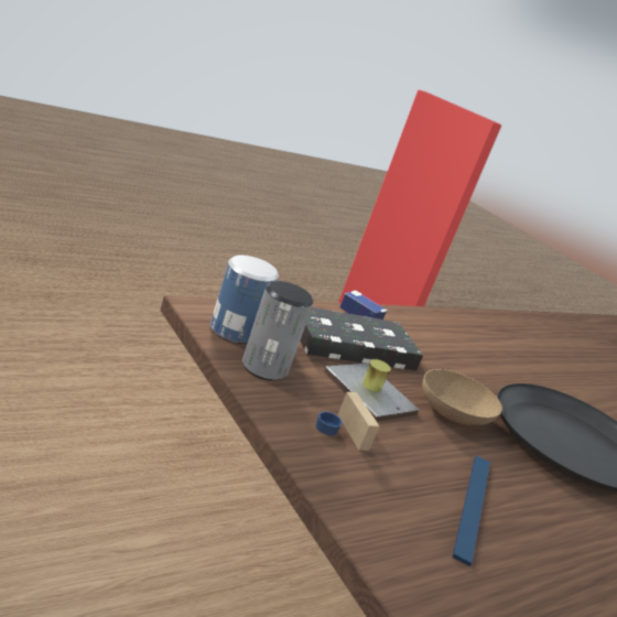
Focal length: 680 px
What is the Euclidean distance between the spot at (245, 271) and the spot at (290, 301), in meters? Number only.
0.104
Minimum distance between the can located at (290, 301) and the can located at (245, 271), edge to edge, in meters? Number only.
0.027
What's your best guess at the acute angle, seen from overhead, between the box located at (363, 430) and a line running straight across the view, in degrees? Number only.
70
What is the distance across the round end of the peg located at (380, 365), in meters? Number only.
0.031
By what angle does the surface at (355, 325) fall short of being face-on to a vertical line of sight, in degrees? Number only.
0
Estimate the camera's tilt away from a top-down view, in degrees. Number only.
67
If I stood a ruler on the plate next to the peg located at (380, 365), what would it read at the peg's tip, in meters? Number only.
0.035
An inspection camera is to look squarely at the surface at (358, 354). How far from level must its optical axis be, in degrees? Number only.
0
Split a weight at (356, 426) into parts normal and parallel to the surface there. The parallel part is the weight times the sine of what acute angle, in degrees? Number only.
90
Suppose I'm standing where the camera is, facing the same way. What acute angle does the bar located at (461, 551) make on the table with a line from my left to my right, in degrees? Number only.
70
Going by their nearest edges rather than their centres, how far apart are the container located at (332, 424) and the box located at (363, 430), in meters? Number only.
0.012
